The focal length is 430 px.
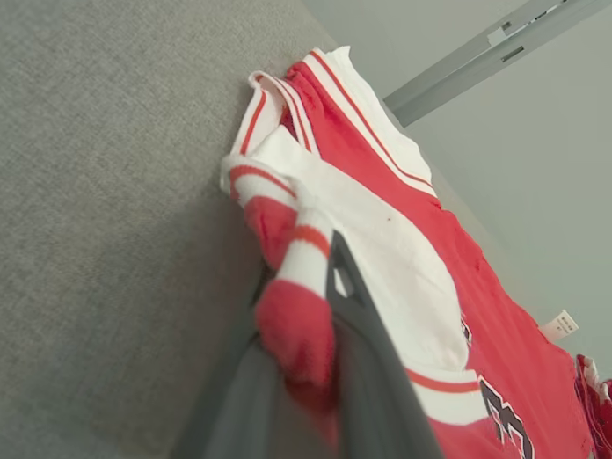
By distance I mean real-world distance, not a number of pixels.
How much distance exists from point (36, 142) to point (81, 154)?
14mm

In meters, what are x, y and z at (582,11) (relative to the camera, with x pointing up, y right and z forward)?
(0.322, 0.409, 0.624)

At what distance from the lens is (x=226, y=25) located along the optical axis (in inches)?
9.47

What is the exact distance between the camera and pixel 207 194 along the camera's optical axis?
175 millimetres

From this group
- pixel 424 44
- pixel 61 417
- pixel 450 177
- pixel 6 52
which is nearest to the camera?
pixel 61 417

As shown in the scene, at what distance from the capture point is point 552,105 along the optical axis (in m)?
0.734

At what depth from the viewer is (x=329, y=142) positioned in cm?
25.4

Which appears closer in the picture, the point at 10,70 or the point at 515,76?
the point at 10,70

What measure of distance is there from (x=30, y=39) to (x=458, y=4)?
660mm

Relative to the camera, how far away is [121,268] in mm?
136

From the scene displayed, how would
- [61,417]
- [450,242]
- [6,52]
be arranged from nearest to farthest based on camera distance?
[61,417]
[6,52]
[450,242]

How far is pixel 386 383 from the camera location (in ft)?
0.228

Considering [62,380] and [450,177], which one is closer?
[62,380]

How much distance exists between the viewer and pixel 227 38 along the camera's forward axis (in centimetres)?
23.6

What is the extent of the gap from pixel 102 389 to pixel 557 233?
98.0cm

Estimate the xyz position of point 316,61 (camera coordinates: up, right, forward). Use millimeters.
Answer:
(108, 7, 272)

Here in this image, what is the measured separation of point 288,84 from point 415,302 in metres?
0.145

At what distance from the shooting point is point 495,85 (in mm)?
725

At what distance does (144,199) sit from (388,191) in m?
0.170

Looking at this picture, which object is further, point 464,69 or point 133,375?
point 464,69

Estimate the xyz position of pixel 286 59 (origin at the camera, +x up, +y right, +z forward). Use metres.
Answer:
(0.114, -0.013, 0.280)

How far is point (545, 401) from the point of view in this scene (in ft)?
1.216

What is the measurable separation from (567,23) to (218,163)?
0.685 metres
